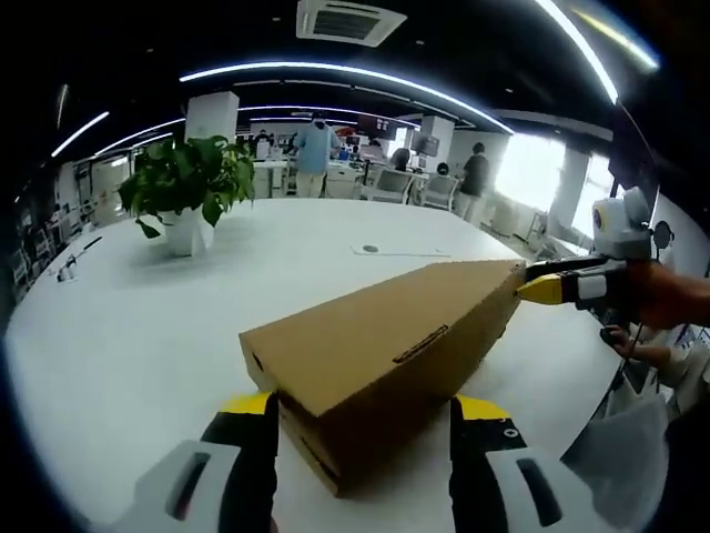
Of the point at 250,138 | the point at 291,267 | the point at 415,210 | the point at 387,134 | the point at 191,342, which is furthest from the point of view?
the point at 250,138

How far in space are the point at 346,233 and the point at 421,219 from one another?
0.43 m

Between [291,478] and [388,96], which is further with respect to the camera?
[388,96]

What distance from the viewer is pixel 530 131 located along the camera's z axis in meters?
3.01

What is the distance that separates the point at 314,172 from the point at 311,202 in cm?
179.9

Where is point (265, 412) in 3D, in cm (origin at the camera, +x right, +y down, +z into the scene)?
(-4.3, 5.3, 8.5)

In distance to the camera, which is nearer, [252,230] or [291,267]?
[291,267]

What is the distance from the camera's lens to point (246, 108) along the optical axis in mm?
3992

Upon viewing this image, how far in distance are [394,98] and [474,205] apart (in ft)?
10.20

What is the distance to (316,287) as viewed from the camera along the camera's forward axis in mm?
430

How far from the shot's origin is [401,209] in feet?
3.48

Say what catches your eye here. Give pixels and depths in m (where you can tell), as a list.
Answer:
- white table (133, 322)
- potted plant (189, 189): 0.346 m

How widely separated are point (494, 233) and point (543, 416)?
4.38m

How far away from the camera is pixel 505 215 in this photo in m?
3.77

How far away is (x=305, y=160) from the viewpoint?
2.33 metres

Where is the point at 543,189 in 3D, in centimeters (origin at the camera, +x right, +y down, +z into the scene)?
(338.2, -190.7, 320.7)

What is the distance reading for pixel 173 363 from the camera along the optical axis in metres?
0.23

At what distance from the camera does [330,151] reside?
238.6 centimetres
